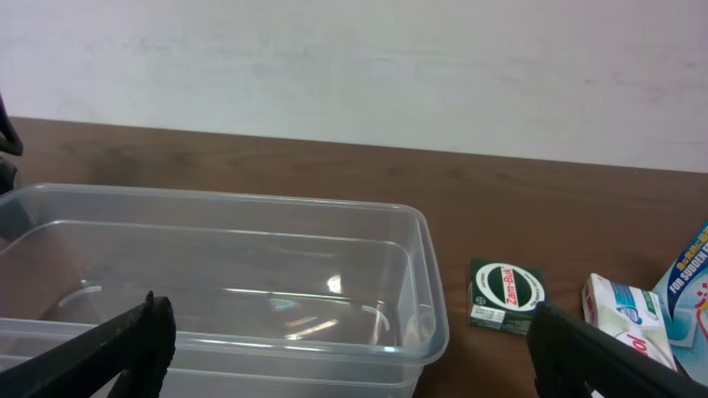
Robot self-check: advance 10 in in gripper direction; still short of the green Zam-Buk box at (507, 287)? Return JSON.
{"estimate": false}

The container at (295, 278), left of the hand or right of it? Return JSON.
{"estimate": "left"}

Please estimate how far the container lies ahead of the gripper tips along its pointing axis. (in inches) Return JSON.
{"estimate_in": 7.1}

In this wrist-cam shot, is the green Zam-Buk box on the left or the right side of the fingers? Return JSON.
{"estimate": "right"}

